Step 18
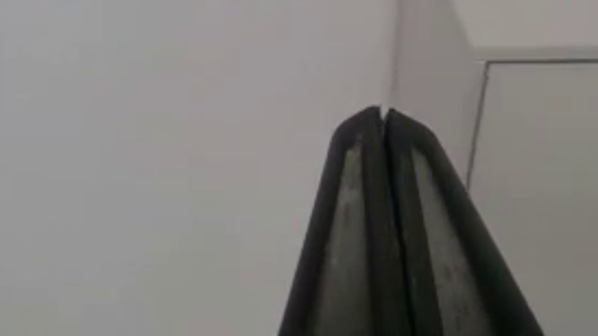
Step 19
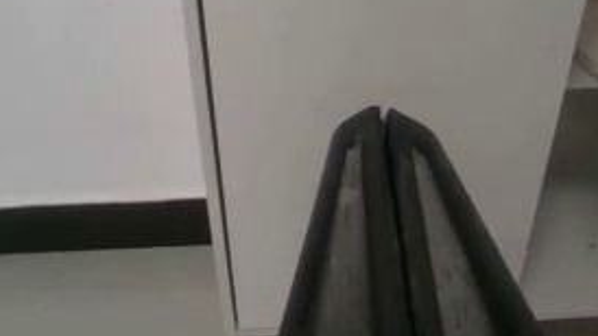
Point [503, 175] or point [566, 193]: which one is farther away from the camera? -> point [566, 193]
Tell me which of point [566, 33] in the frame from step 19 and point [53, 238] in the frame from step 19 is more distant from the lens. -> point [53, 238] in the frame from step 19
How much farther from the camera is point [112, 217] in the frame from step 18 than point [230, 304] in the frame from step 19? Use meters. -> 0.251 m
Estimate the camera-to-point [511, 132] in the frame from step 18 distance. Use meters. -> about 0.404 m
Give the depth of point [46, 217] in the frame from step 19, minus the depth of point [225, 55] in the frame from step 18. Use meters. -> 0.138 m
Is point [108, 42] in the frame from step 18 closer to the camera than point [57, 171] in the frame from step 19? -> yes
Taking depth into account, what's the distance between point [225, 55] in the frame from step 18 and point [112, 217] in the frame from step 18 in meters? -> about 0.247 m
